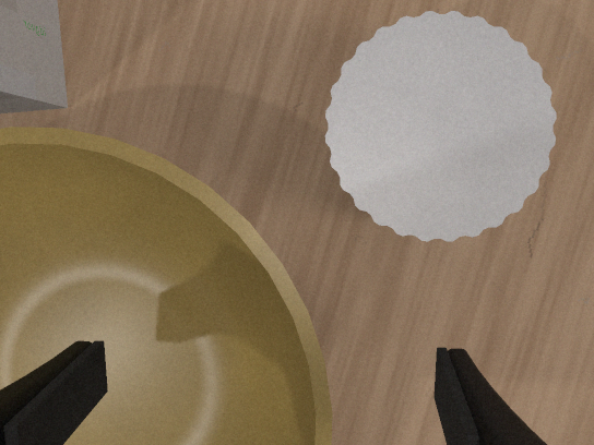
1. Gripper needs to go left or right to reach the cap at pixel x=440, y=125?
right
2. For a straight-on approach to the bowl at pixel x=154, y=304, what lateral and vertical repositioning does the gripper need first?
left: 2.9 cm and up: 0.6 cm
3. Move the jaws to point at point x=10, y=106: how far each way?
left: 5.9 cm and up: 5.1 cm
